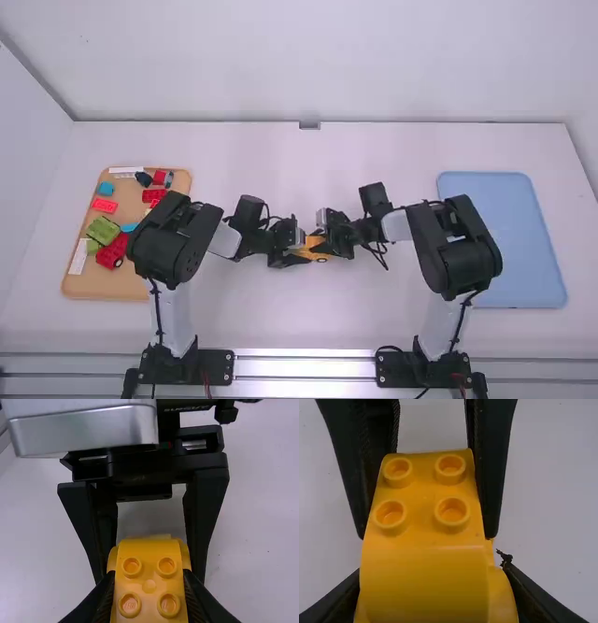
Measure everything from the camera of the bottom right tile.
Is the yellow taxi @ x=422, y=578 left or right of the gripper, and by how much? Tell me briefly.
Looks like 0.4 cm to the left.
